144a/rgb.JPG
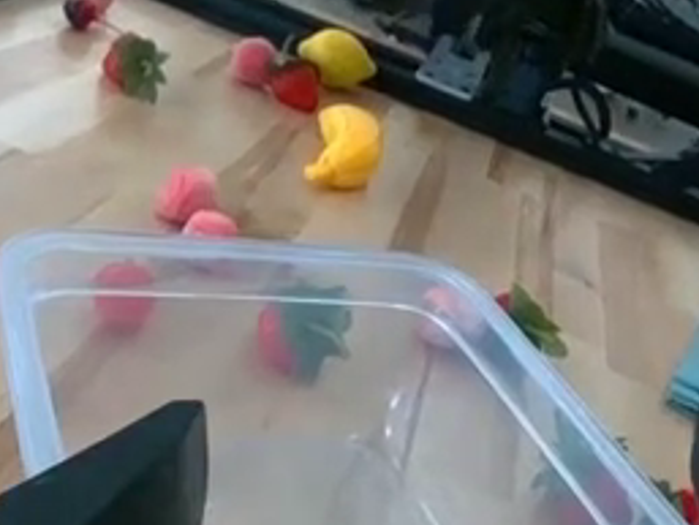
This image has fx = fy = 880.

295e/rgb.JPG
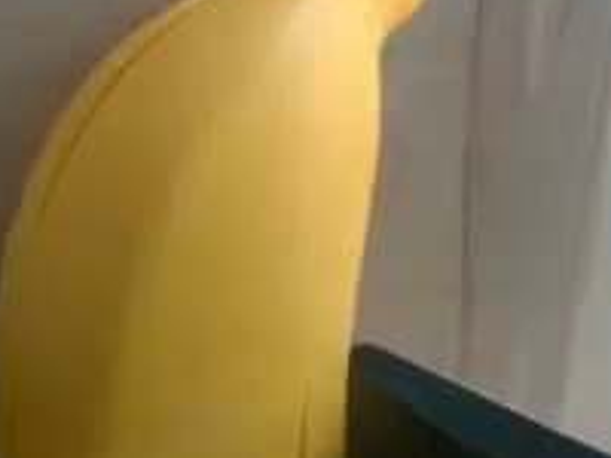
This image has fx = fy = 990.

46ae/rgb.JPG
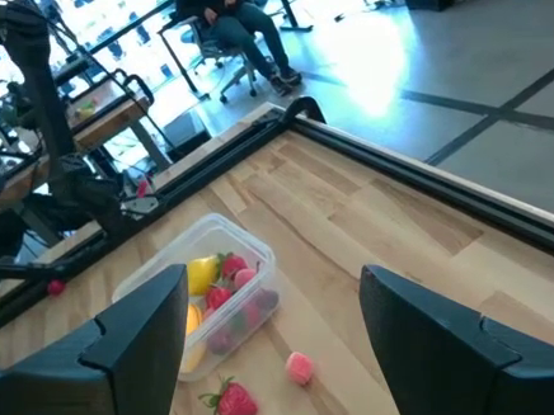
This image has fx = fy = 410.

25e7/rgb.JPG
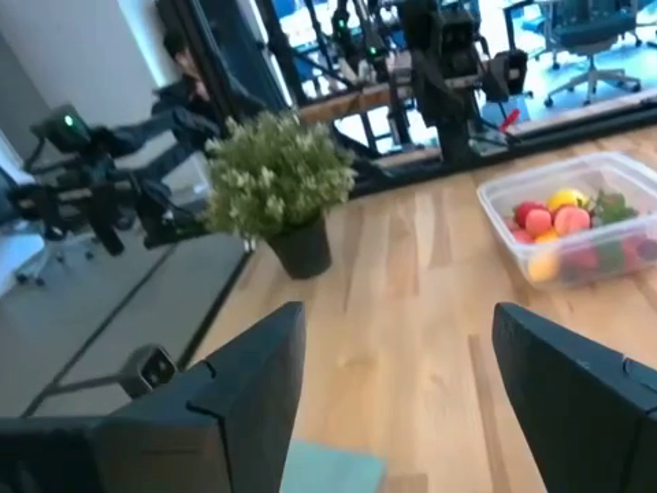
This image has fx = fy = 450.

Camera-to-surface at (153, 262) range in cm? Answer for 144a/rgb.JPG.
Roughly 27.7 centimeters from the viewpoint.
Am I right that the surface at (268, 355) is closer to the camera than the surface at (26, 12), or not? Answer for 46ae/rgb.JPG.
yep
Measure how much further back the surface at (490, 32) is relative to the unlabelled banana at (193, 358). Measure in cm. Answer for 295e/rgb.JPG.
The surface at (490, 32) is 3.1 centimeters farther back.
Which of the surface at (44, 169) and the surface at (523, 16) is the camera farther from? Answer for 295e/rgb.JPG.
Farther: the surface at (523, 16)
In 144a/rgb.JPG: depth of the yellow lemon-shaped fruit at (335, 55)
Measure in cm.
The depth is 67.4 centimeters.
